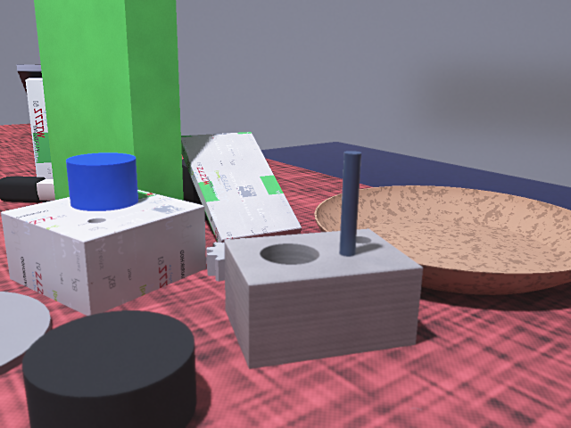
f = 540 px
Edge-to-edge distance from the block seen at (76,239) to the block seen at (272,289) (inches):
1.7
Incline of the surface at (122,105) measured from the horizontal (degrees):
90
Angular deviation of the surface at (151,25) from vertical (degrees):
0
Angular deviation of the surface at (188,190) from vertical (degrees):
0
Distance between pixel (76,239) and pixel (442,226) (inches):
9.9
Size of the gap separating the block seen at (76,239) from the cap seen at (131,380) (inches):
1.8
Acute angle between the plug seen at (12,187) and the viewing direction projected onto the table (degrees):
87
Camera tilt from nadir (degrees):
73
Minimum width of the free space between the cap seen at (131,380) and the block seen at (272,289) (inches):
0.9
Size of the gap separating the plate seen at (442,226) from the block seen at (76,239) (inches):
2.6
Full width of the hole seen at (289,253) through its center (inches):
1.0
